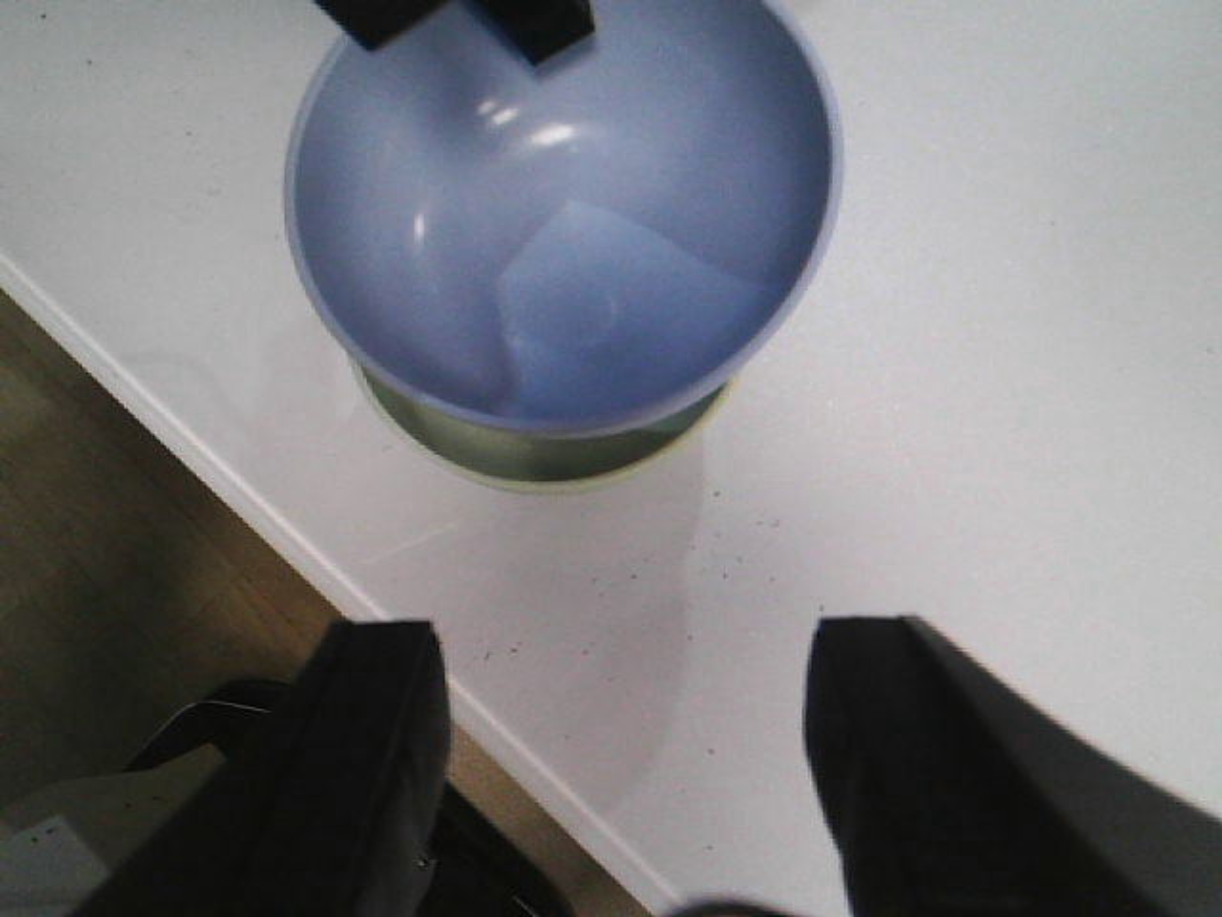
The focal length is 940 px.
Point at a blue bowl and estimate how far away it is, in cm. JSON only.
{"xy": [554, 249], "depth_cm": 33.6}
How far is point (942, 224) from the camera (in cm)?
37.8
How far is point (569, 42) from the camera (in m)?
0.258
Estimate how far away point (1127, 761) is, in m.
0.307
